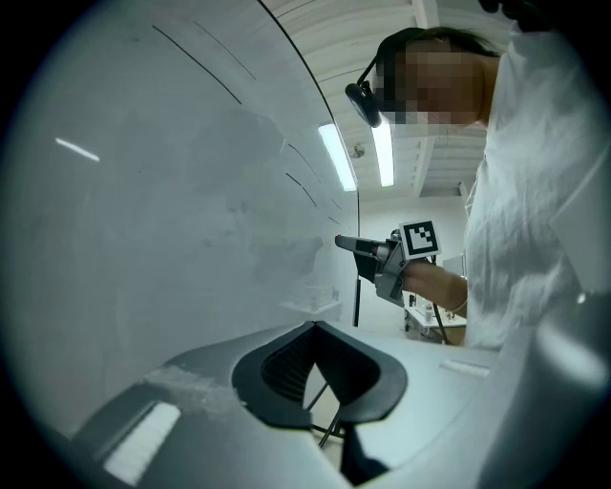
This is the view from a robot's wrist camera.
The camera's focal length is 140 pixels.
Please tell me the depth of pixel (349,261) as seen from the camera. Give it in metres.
roughly 0.579 m

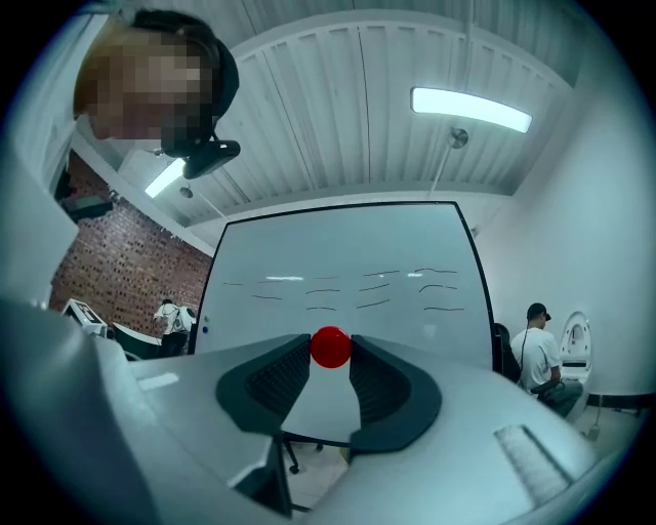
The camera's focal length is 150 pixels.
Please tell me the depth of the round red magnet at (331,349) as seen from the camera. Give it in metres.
roughly 0.094 m

